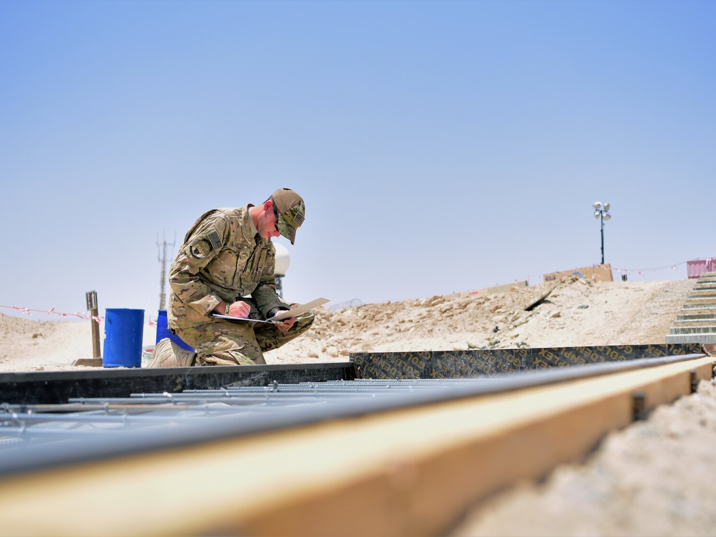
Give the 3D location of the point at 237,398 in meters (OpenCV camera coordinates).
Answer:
(-0.61, 0.66, 3.18)

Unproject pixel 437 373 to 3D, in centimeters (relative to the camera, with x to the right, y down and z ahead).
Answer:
(65, 85, 506)

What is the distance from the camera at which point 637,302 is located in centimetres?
1597

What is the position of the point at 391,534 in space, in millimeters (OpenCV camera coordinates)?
(38, 306, 714)

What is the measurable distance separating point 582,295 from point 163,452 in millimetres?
17851

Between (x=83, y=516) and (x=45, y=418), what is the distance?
90.5 inches

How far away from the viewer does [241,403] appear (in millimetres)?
3120

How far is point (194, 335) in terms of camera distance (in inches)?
230

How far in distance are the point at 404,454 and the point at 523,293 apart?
18.8 m

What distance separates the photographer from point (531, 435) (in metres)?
0.98

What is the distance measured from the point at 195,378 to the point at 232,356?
1.60m

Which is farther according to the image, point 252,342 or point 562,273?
point 562,273

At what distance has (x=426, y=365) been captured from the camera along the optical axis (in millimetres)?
5139

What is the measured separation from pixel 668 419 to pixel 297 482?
130cm

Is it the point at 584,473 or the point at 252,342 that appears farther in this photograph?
the point at 252,342

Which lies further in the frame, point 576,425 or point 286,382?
point 286,382

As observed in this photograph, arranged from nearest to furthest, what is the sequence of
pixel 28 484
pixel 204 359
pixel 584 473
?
pixel 28 484 → pixel 584 473 → pixel 204 359

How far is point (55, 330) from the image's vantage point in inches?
919

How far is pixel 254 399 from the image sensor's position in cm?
314

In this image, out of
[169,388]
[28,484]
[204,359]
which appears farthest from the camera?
[204,359]

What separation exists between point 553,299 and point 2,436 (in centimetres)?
1612

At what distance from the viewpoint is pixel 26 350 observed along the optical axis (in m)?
19.2

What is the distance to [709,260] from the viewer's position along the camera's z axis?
2420 cm
